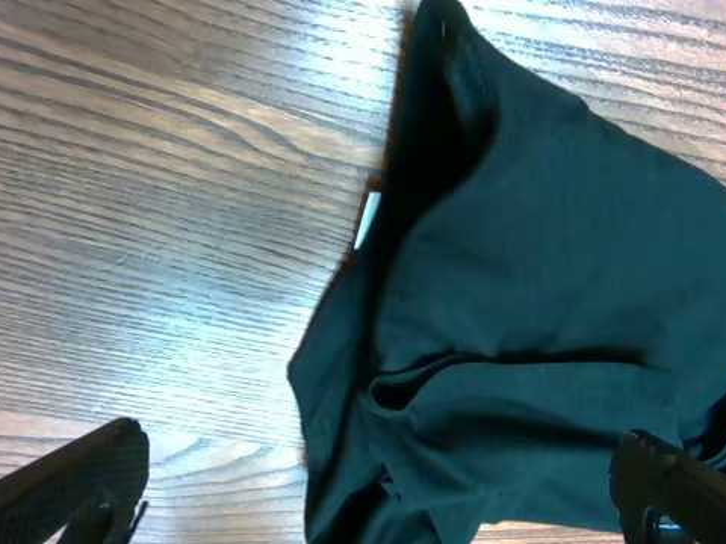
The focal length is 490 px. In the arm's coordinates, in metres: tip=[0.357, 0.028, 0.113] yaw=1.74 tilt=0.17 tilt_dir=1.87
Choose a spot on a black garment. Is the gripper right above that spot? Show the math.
Black garment: pixel (573, 301)
Where the gripper would land: (332, 232)
Gap right in the image ≈ 0.105 m
Gap up in the image ≈ -0.032 m
Image right, in the arm's axes = (cos(yaw), sin(yaw)) = (cos(1.74), sin(1.74)) = (-0.168, 0.986)
Image up, in the arm's axes = (-sin(yaw), cos(yaw)) = (-0.986, -0.168)
Move = gap right * image right + gap up * image up = 0.105 * (-0.168, 0.986) + (-0.032) * (-0.986, -0.168) = (0.014, 0.109) m
Goal = tip + move = (0.357, 0.028) + (0.014, 0.109) = (0.371, 0.137) m
Length of the move = sqrt(0.014^2 + 0.109^2) = 0.110 m
Lined up (within 0.02 m)? 0.110 >= 0.02, so no
